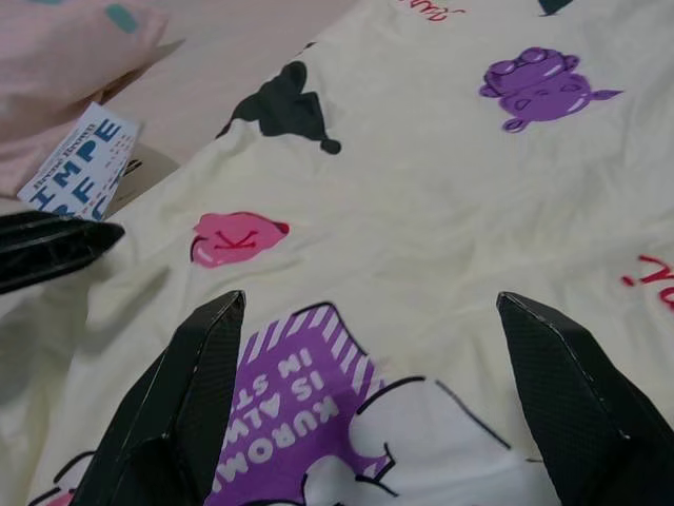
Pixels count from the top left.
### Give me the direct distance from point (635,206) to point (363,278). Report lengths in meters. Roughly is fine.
0.19 meters.

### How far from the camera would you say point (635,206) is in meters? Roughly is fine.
0.29 meters.

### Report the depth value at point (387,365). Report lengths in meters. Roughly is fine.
0.23 meters.

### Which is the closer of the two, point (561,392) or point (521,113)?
Point (561,392).

